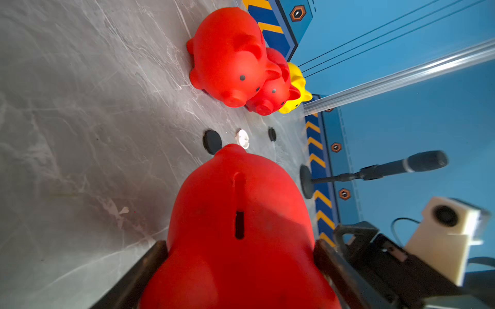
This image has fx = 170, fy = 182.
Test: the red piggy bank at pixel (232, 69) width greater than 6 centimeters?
Yes
